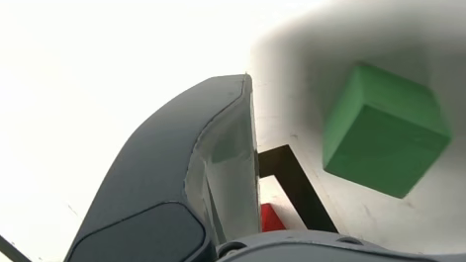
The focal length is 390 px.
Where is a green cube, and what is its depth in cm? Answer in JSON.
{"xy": [387, 131], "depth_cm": 15.8}
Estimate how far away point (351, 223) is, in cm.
24.8
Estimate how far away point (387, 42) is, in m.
0.178
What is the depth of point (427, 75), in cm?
18.4
